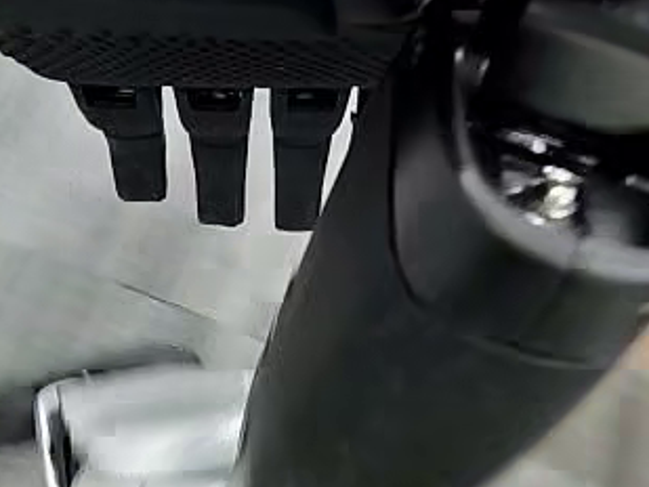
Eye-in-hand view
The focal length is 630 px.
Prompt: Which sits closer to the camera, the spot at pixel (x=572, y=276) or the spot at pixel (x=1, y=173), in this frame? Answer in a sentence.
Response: The spot at pixel (x=572, y=276) is closer.

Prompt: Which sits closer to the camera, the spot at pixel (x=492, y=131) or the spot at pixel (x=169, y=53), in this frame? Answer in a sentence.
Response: The spot at pixel (x=492, y=131) is closer.

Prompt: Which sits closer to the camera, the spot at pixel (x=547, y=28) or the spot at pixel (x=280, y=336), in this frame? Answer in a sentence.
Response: The spot at pixel (x=547, y=28) is closer.

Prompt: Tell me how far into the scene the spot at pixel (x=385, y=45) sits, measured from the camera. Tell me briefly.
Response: Roughly 7.2 centimeters from the viewpoint.

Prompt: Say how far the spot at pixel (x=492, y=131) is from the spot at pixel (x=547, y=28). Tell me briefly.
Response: Roughly 1.1 centimeters in a straight line.

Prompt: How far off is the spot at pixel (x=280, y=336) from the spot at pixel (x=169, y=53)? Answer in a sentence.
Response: I get 4.3 centimeters.

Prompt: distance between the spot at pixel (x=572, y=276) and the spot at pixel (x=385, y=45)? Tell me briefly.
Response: ~3.3 centimeters

